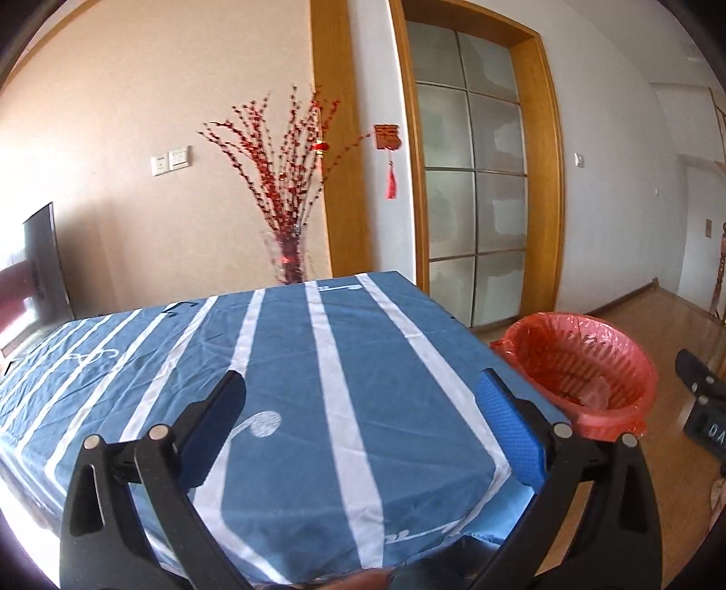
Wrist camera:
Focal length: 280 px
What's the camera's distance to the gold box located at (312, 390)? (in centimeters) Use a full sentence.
There isn't a gold box in this view.
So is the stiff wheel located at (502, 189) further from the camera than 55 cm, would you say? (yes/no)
I can't see the stiff wheel here.
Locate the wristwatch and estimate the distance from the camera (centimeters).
There isn't a wristwatch in this view.
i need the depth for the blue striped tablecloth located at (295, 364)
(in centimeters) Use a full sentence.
The blue striped tablecloth located at (295, 364) has a depth from the camera of 36.5 cm.
